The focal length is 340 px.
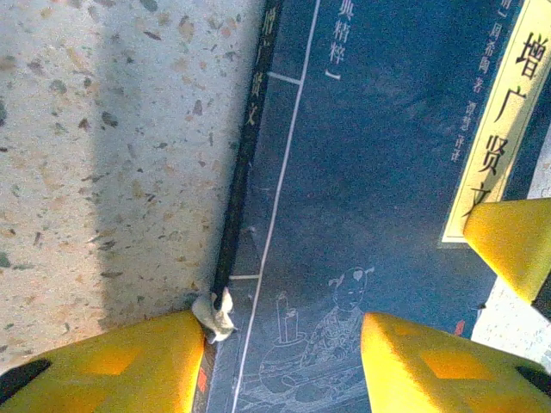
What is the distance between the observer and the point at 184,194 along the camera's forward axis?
0.266 feet

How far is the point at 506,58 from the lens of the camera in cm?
11.4

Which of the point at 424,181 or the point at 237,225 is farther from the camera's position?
the point at 424,181

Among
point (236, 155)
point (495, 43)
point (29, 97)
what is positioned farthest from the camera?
point (495, 43)

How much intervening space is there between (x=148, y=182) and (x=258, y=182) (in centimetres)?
2.6

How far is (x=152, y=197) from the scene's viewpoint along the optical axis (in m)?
0.077

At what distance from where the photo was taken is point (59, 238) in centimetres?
7.0

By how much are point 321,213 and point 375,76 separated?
41mm

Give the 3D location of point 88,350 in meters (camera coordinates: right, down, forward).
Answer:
(-0.038, 0.030, 0.068)

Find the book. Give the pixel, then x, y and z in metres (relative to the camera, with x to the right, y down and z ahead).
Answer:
[370,172], at (0.029, -0.010, 0.101)

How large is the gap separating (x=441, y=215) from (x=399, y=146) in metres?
0.037

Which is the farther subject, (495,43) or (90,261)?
(495,43)

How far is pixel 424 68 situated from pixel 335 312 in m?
0.082

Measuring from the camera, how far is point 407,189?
11.1 centimetres

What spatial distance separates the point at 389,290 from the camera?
123 millimetres

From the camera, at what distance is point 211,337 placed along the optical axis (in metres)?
0.093

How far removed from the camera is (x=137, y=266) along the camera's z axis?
80mm

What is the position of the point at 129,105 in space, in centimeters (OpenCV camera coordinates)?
(-3.0, -2.1, 7.0)
